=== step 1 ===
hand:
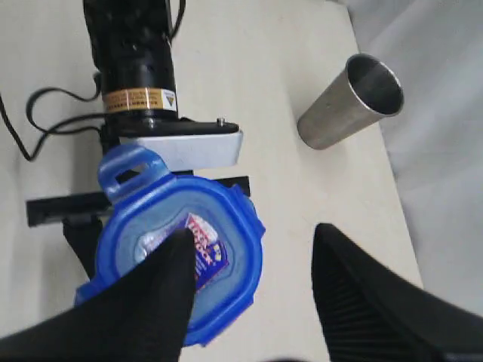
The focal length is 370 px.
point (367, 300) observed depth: 2.9 inches.
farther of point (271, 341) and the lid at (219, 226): Point (271, 341).
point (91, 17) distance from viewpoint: 10.6 inches.
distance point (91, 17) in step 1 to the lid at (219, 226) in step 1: 7.1 inches.
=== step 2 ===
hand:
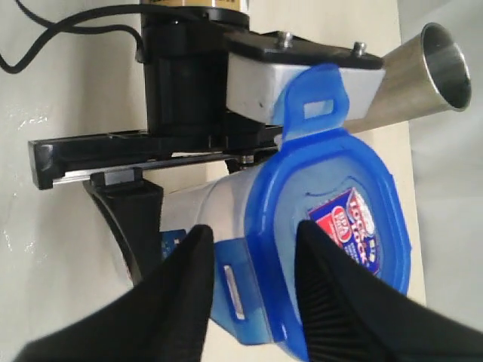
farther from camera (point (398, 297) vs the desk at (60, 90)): The desk at (60, 90).
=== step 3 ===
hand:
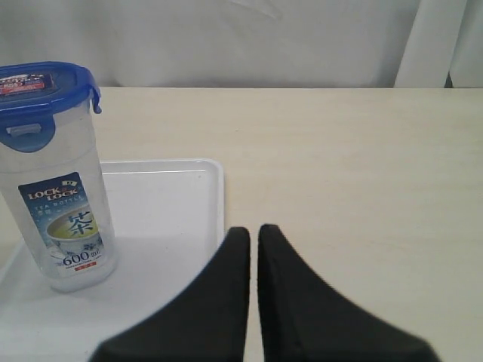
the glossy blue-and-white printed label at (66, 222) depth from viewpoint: 11.0 inches.
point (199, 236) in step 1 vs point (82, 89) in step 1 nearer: Point (199, 236) in step 1.
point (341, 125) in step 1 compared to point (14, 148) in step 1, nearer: Point (14, 148) in step 1.
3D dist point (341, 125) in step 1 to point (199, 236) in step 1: 12.1 inches.
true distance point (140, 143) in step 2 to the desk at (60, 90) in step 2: 4.2 inches.
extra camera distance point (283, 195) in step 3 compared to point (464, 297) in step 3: 4.4 inches.
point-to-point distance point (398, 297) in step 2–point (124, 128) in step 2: 8.2 inches.
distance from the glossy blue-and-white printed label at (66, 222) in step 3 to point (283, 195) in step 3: 9.4 inches.
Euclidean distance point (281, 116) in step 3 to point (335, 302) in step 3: 21.6 inches.
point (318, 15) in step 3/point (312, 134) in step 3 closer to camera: Point (312, 134) in step 3.
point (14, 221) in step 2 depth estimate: 8.1 inches.
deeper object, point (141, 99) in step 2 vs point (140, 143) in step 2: Point (141, 99) in step 2.
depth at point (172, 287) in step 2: 3.1 inches.
